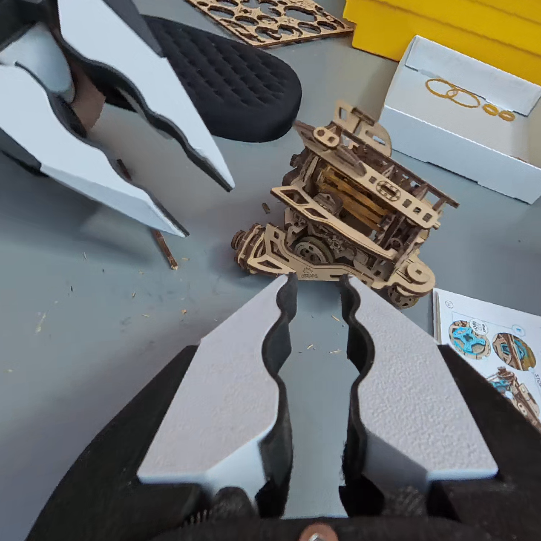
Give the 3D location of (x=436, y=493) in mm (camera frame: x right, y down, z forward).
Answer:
(30, 41, 54)

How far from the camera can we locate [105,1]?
0.599ft

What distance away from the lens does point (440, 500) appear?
5.3 cm

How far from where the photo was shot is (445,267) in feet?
0.80

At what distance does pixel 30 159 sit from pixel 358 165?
0.15 meters

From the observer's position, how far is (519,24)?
0.37 m

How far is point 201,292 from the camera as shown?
21.5 centimetres

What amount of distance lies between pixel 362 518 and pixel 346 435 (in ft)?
0.43

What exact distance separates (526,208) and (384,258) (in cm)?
23.1

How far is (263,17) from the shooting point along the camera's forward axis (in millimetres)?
447

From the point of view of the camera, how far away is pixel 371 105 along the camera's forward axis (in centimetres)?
36.9

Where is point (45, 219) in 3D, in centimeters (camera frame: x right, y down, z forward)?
(-13.1, -2.8, 23.7)

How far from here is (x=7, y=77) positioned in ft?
0.57

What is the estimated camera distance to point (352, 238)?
6.96 inches

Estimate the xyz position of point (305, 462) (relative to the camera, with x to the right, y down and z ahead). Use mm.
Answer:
(18, 95, 159)
